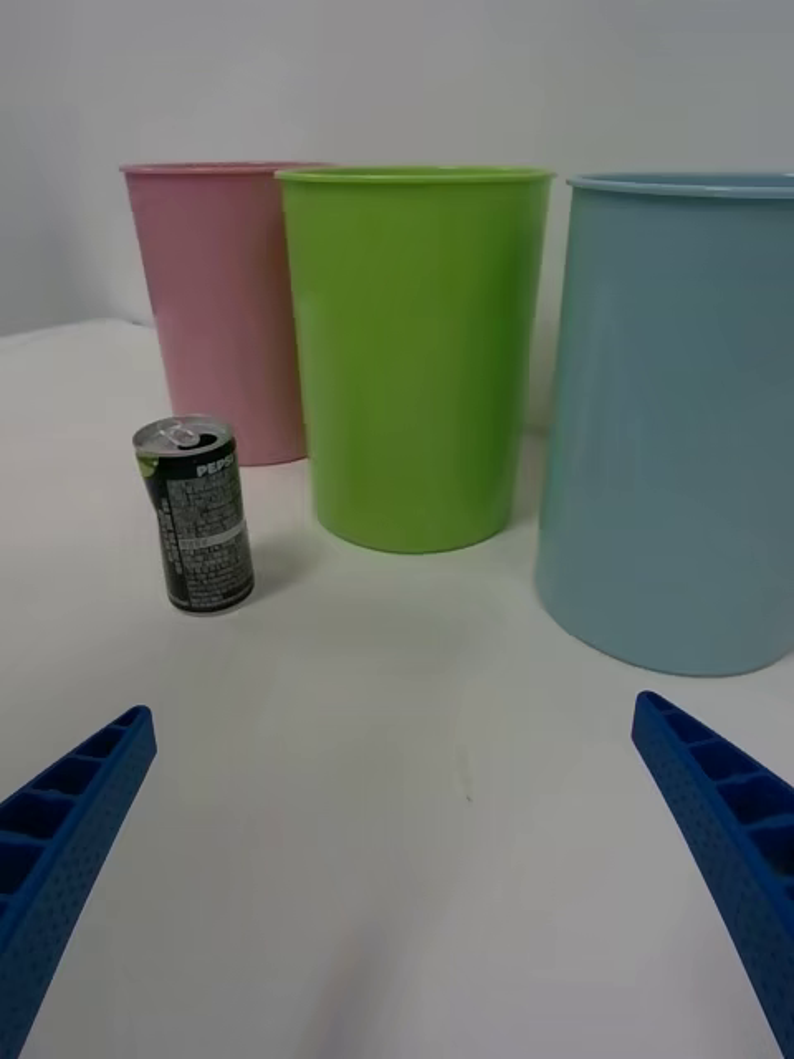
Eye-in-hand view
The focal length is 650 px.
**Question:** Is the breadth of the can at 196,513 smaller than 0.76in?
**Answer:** Nope

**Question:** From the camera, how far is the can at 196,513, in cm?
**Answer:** 34cm

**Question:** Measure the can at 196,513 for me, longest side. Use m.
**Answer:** 0.11m

